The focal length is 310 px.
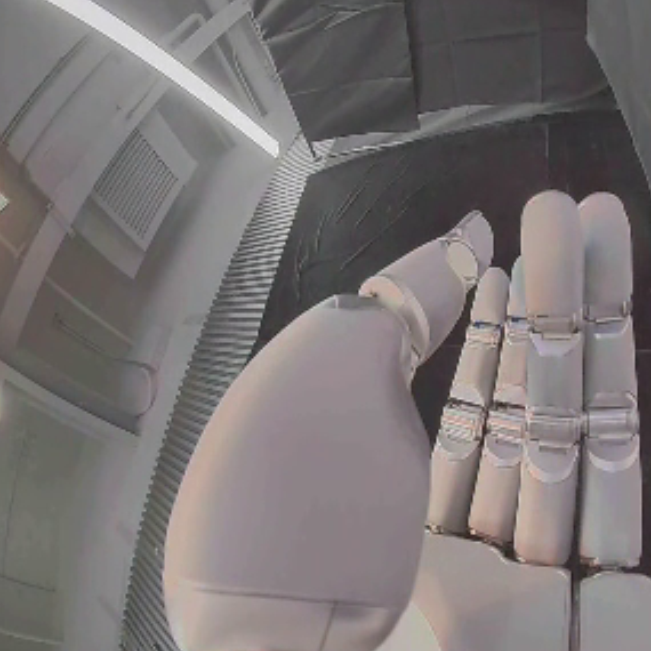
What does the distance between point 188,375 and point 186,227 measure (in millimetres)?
870

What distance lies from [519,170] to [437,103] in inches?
17.90

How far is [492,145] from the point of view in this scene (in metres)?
1.022

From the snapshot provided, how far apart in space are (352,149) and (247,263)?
29.72 inches

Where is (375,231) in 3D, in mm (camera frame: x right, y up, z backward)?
(188, 293, -1187)

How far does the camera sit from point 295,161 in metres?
1.978

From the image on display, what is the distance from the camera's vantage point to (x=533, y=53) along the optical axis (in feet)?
2.617

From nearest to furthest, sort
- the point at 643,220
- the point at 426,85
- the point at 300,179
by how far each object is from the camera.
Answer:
the point at 643,220 → the point at 426,85 → the point at 300,179

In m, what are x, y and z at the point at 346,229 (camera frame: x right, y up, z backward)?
(0.080, 0.325, -1.307)

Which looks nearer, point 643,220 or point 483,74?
point 643,220

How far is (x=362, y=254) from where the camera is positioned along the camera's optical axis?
117.7cm

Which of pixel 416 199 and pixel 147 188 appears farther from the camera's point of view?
pixel 147 188

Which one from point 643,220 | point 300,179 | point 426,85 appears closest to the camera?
point 643,220

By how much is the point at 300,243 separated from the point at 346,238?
0.917 feet

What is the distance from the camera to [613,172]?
0.666m

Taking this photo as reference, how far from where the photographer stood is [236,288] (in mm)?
1712

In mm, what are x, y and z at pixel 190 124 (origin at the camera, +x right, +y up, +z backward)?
(-1100, 1231, -2208)

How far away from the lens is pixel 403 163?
1.283 meters

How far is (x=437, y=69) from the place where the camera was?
1029 millimetres

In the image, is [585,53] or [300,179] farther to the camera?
[300,179]

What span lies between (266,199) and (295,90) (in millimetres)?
733

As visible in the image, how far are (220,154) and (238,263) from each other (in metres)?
1.053

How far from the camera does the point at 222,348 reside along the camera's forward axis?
1.545 metres
